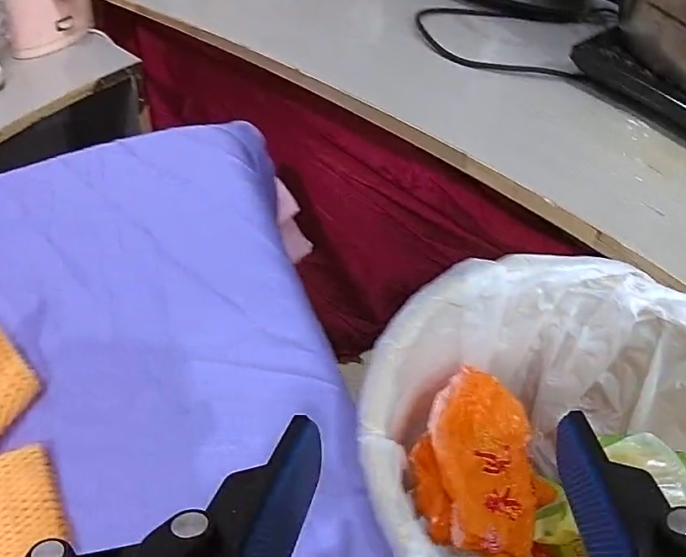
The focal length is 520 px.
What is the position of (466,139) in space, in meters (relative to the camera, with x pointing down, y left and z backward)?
(-0.113, -0.096, -0.395)

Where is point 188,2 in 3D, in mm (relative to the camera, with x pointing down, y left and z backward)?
(-365, 221, -604)

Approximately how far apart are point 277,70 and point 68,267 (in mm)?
278

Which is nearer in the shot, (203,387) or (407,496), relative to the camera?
(407,496)

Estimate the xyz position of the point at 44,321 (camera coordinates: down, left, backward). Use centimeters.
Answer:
(2.7, 20.0, -30.2)

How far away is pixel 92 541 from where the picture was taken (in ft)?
0.713

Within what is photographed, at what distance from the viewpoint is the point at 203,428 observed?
0.874ft

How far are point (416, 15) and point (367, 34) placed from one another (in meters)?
0.074

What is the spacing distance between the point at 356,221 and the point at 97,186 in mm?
342

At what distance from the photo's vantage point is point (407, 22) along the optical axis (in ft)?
1.846

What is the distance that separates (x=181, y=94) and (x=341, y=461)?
0.702 metres

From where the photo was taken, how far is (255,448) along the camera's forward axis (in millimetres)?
261

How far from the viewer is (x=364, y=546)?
8.99 inches

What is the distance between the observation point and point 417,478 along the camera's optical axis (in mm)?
311

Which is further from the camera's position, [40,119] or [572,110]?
[40,119]

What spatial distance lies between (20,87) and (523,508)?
0.747 meters

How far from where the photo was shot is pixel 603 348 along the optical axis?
332 mm

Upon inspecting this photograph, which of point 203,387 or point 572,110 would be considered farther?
point 572,110

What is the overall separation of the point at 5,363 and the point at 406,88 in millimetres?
387

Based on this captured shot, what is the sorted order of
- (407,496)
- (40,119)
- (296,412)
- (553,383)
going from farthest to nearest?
(40,119) > (553,383) > (296,412) > (407,496)

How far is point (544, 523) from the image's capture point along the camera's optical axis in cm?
31.6

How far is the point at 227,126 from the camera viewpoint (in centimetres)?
47.0

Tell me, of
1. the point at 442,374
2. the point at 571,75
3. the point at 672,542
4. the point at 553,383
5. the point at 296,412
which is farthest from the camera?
the point at 571,75
